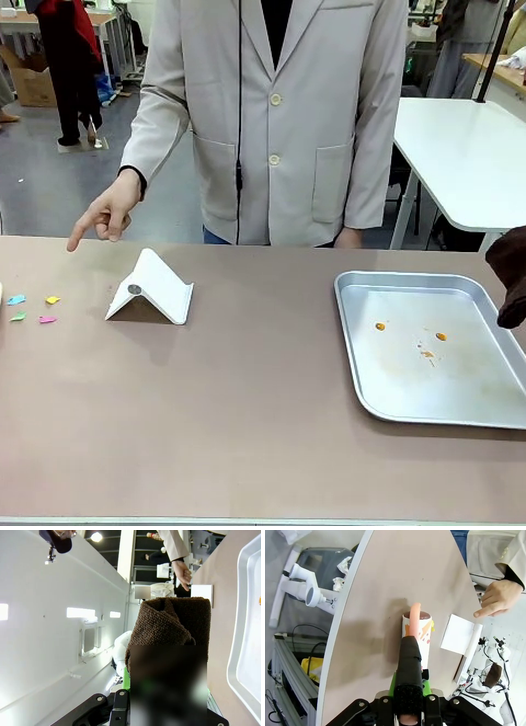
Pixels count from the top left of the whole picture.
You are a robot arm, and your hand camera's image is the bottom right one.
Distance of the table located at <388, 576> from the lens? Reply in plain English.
Its depth is about 196 mm.
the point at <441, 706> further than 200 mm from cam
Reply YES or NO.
NO
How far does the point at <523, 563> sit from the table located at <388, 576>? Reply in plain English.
It comes to 425 mm.
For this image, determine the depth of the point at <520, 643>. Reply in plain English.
2919 mm, roughly.
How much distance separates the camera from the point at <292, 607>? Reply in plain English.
The camera is 805 mm from the point at <292, 607>.
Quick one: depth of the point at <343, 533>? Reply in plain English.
Its depth is about 880 mm.
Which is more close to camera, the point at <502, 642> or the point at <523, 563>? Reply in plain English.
The point at <523, 563>.
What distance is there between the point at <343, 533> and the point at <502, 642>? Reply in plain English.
Looks like 2208 mm.
